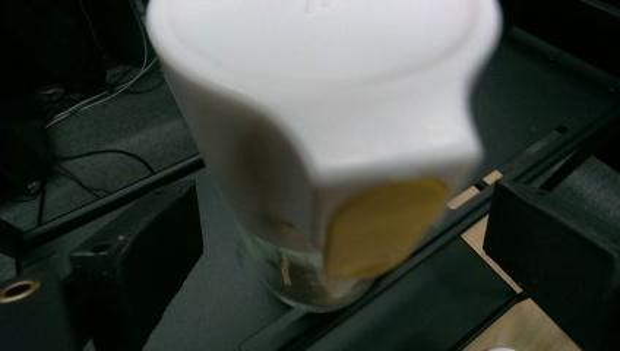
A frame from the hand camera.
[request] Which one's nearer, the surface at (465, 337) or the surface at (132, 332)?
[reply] the surface at (132, 332)
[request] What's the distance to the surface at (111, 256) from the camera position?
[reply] approx. 6.1 centimeters
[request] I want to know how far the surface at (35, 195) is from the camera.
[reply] approx. 136.5 centimeters
